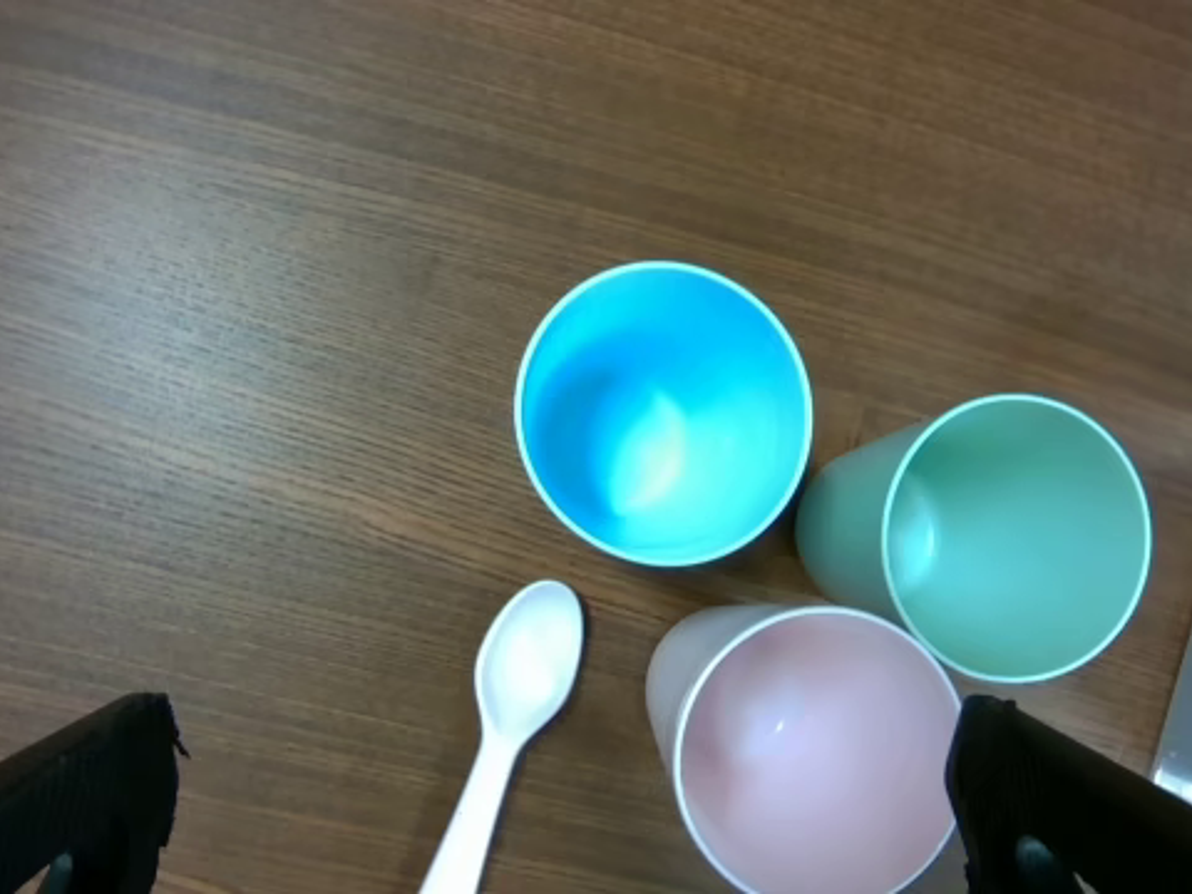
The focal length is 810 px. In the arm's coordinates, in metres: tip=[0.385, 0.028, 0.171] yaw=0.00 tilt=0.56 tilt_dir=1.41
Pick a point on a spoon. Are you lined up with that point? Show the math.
Spoon: pixel (530, 654)
Going straight down, the gripper lands at: (509, 600)
Error right in the picture ≈ 0.007 m
Error up in the picture ≈ -0.018 m
Picture right, in the arm's axes = (cos(yaw), sin(yaw)) = (cos(0.00), sin(0.00)) = (1.000, 0.000)
Picture up, in the arm's axes = (-sin(yaw), cos(yaw)) = (0.000, 1.000)
Move = error right × picture right + error up × picture up = 0.007 × (1.000, 0.000) + (-0.018) × (0.000, 1.000) = (0.007, -0.018) m
Goal = tip + move = (0.385, 0.028) + (0.007, -0.018) = (0.392, 0.010) m
Distance to move = √(0.007² + (-0.018)²) = 0.019 m
Lined up (within 0.02 m)? 0.019 < 0.02, so yes
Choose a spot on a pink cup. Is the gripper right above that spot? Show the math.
Pink cup: pixel (800, 696)
Going straight down, the gripper lands at: (509, 600)
Error right in the picture ≈ 0.091 m
Error up in the picture ≈ -0.029 m
Picture right, in the arm's axes = (cos(yaw), sin(yaw)) = (cos(0.00), sin(0.00)) = (1.000, 0.000)
Picture up, in the arm's axes = (-sin(yaw), cos(yaw)) = (0.000, 1.000)
Move = error right × picture right + error up × picture up = 0.091 × (1.000, 0.000) + (-0.029) × (0.000, 1.000) = (0.091, -0.029) m
Goal = tip + move = (0.385, 0.028) + (0.091, -0.029) = (0.476, -0.001) m
Distance to move = √(0.091² + (-0.029)²) = 0.096 m
Lined up (within 0.02 m)? 0.096 ≥ 0.02, so no
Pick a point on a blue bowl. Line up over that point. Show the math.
Blue bowl: pixel (661, 381)
Going straight down, the gripper lands at: (509, 600)
Error right in the picture ≈ 0.051 m
Error up in the picture ≈ 0.075 m
Picture right, in the arm's axes = (cos(yaw), sin(yaw)) = (cos(0.00), sin(0.00)) = (1.000, 0.000)
Picture up, in the arm's axes = (-sin(yaw), cos(yaw)) = (0.000, 1.000)
Move = error right × picture right + error up × picture up = 0.051 × (1.000, 0.000) + 0.075 × (0.000, 1.000) = (0.051, 0.075) m
Goal = tip + move = (0.385, 0.028) + (0.051, 0.075) = (0.436, 0.103) m
Distance to move = √(0.051² + 0.075²) = 0.091 m
Lined up already (within 0.02 m)? 0.091 ≥ 0.02, so no
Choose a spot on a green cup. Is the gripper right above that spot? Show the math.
Green cup: pixel (977, 520)
Going straight down, the gripper lands at: (509, 600)
Error right in the picture ≈ 0.158 m
Error up in the picture ≈ 0.028 m
Picture right, in the arm's axes = (cos(yaw), sin(yaw)) = (cos(0.00), sin(0.00)) = (1.000, 0.000)
Picture up, in the arm's axes = (-sin(yaw), cos(yaw)) = (0.000, 1.000)
Move = error right × picture right + error up × picture up = 0.158 × (1.000, 0.000) + 0.028 × (0.000, 1.000) = (0.158, 0.028) m
Goal = tip + move = (0.385, 0.028) + (0.158, 0.028) = (0.543, 0.056) m
Distance to move = √(0.158² + 0.028²) = 0.160 m
Lined up (within 0.02 m)? 0.160 ≥ 0.02, so no
